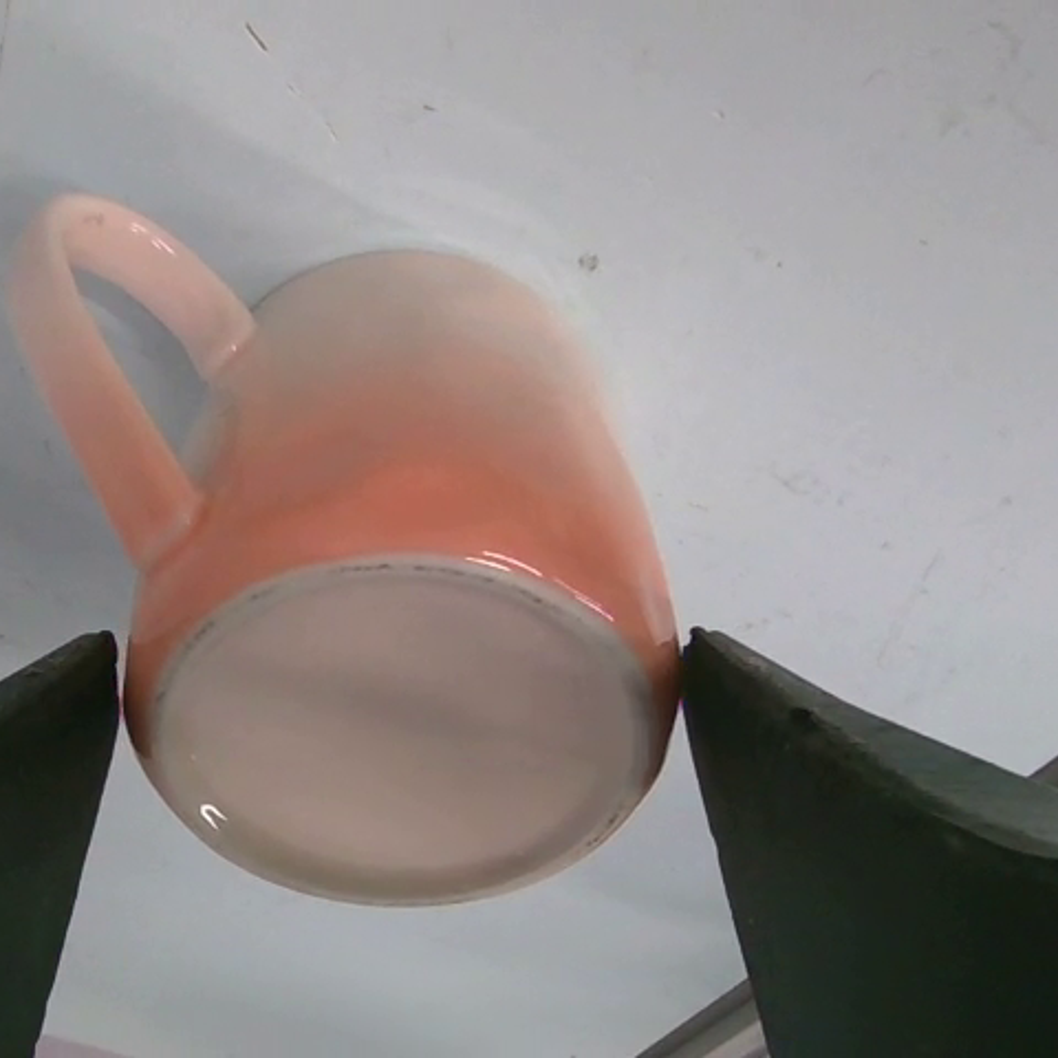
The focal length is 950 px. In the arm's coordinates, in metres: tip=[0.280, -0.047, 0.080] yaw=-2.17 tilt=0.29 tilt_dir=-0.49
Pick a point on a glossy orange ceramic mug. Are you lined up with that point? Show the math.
Glossy orange ceramic mug: at (402, 649)
Going straight down, the gripper lands at: (402, 651)
Gap right in the image ≈ 0.000 m
Gap up in the image ≈ 0.021 m
Image right, in the arm's axes = (cos(yaw), sin(yaw)) = (cos(-2.17), sin(-2.17)) = (-0.564, -0.826)
Image up, in the arm's axes = (-sin(yaw), cos(yaw)) = (0.826, -0.564)
Move = gap right × image right + gap up × image up = 0.000 × (-0.564, -0.826) + 0.021 × (0.826, -0.564) = (0.017, -0.012) m
Goal = tip + move = (0.280, -0.047) + (0.017, -0.012) = (0.297, -0.059) m
Distance to move = √(0.017² + (-0.012)²) = 0.021 m
Lined up (within 0.02 m)? 0.021 ≥ 0.02, so no
